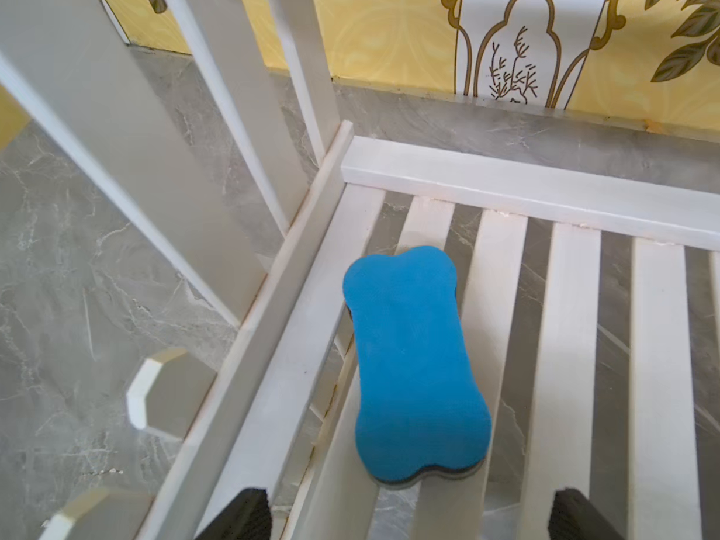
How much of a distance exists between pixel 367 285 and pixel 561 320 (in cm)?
7.5

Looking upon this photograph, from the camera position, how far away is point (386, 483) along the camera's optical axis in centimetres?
10.9

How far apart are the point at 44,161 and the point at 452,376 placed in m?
0.491

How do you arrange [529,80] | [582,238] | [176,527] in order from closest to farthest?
[176,527] → [582,238] → [529,80]

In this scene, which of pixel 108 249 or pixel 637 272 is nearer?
pixel 637 272

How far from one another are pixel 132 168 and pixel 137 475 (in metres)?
0.243

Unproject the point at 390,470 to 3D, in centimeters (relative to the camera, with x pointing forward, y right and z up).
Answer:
(10.8, 0.9, -5.2)

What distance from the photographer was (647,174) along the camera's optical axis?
33.1 cm

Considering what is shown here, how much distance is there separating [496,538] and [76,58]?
0.262 m

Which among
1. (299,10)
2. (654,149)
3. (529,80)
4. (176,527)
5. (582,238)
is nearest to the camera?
(176,527)

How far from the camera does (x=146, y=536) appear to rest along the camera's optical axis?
108 mm

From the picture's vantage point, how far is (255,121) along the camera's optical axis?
129mm

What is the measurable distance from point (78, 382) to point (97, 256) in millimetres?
108

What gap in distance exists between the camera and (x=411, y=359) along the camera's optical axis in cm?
12.3

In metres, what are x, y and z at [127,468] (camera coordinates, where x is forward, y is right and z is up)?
(0.270, -0.149, -0.121)

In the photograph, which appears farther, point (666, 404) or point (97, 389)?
point (97, 389)

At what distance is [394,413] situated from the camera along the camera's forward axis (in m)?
0.115

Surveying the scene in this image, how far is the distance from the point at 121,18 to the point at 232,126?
21.19 inches

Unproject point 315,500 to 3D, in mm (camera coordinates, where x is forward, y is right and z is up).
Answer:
(120, -13, -66)

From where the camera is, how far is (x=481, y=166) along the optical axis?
173mm

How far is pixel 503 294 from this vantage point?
15.1cm

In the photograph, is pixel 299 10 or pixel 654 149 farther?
pixel 654 149

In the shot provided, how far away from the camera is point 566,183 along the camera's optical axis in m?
0.162
